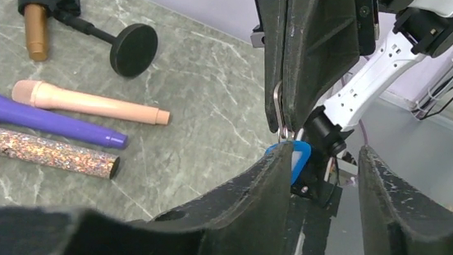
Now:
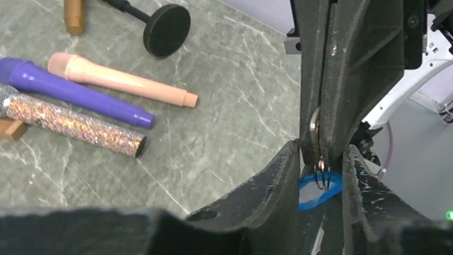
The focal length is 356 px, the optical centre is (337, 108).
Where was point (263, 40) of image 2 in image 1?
[233, 53]
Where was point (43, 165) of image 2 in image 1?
[14, 195]
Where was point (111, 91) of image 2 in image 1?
[80, 115]
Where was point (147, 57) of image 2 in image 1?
[116, 78]
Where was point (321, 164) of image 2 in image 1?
moved
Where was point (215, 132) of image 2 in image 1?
[190, 146]
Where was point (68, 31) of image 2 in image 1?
[31, 58]
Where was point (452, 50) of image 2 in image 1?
[414, 50]
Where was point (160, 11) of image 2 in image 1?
[126, 31]
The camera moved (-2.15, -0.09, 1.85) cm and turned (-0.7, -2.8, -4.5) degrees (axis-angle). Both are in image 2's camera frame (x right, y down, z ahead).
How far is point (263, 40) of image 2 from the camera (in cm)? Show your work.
Match in image 1: (233, 53)
Lens distortion: small
Corrected for the turn = (233, 53) rotated by (0.7, 2.8, 4.5) degrees = (256, 42)
Shift in x = 256 − 263 = -7 px, too small to triangulate
Estimated depth ≈ 84.0 cm
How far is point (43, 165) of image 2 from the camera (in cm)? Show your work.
Match in image 1: (14, 195)
Lens distortion: too large to triangulate
Estimated depth ≈ 52.1 cm
